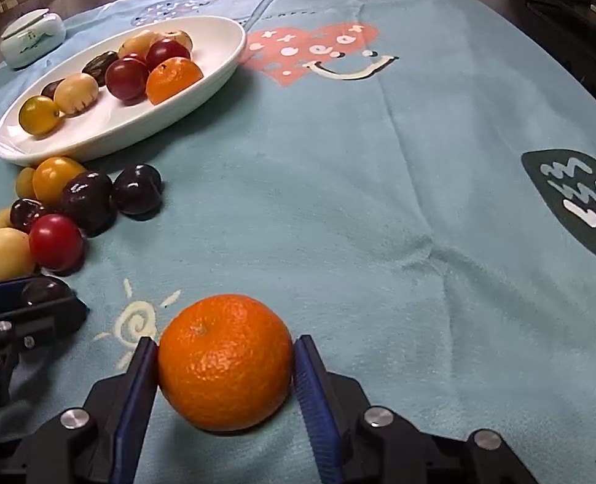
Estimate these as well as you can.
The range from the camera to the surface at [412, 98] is 24.9 cm.
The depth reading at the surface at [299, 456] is 11.3 cm.
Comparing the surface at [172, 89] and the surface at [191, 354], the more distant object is the surface at [172, 89].
